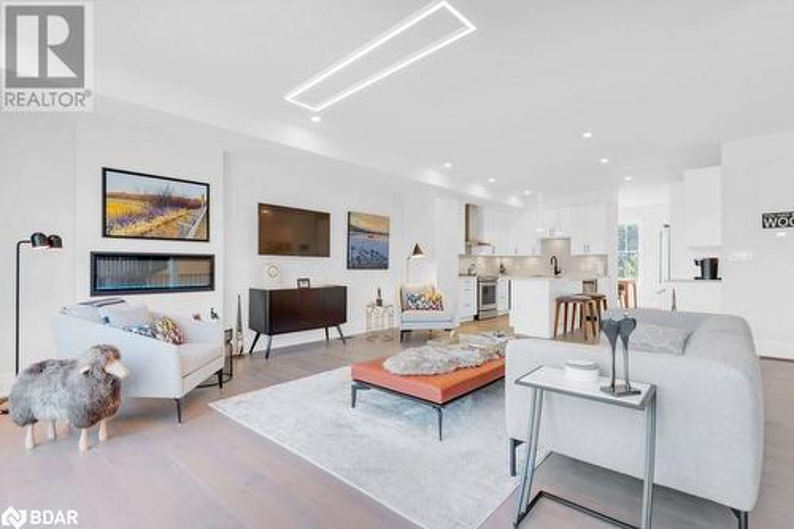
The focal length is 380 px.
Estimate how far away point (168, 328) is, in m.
3.238
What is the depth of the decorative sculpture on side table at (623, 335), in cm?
164.4
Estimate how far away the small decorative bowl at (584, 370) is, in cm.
171.9
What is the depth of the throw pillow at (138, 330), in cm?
294.7
